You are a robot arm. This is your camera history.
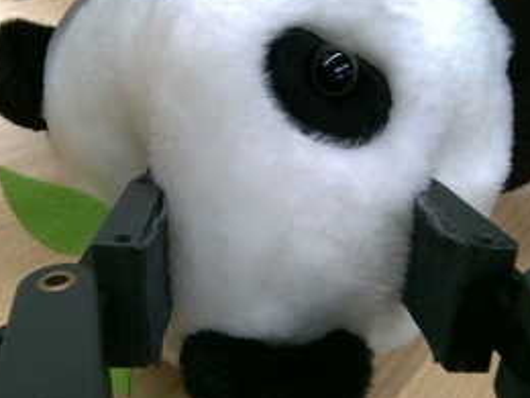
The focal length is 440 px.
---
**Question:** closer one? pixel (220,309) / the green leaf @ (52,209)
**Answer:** pixel (220,309)

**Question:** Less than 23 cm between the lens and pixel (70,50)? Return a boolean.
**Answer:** true

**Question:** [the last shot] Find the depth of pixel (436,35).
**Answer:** 9.2 cm

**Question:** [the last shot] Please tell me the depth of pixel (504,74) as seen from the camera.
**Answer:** 10.4 cm

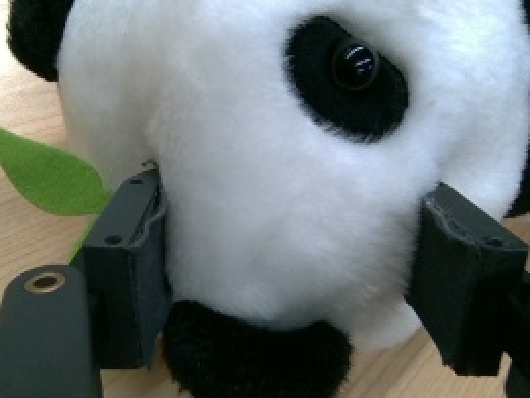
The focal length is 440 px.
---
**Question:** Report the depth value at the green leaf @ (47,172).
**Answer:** 13.5 cm

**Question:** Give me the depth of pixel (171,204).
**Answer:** 8.7 cm

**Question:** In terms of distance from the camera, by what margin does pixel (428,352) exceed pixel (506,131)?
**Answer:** 5.8 cm

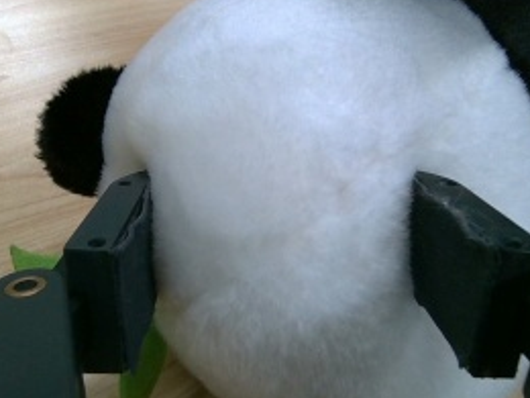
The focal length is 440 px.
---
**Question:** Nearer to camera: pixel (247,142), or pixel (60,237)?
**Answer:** pixel (247,142)

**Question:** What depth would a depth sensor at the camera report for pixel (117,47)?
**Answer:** 23.4 cm

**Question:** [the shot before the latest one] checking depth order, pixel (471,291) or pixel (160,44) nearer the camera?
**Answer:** pixel (471,291)

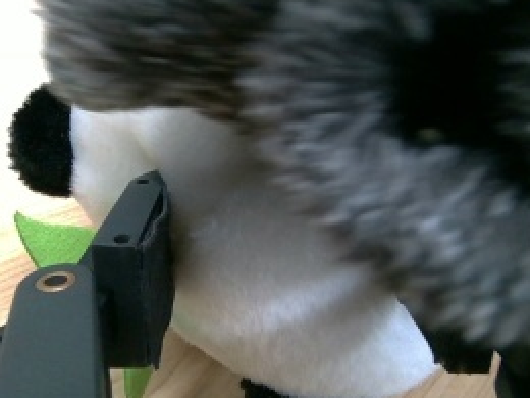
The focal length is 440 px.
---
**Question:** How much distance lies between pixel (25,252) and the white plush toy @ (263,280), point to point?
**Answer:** 11.3 cm

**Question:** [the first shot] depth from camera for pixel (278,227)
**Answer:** 8.9 cm

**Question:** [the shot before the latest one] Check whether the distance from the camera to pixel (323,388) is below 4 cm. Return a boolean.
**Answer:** false

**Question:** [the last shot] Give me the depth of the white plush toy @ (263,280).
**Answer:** 8.9 cm

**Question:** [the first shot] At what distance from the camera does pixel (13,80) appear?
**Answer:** 12.2 cm

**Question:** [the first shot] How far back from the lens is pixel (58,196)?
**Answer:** 12.6 cm

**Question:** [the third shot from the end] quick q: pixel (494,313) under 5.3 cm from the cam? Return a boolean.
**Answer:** false

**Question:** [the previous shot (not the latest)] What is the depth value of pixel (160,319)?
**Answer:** 10.0 cm

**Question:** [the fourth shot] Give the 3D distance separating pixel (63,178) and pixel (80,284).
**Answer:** 7.5 cm

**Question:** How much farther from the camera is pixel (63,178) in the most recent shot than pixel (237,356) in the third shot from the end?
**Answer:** 4.3 cm

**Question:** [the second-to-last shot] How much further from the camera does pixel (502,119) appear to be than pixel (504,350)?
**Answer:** 4.4 cm

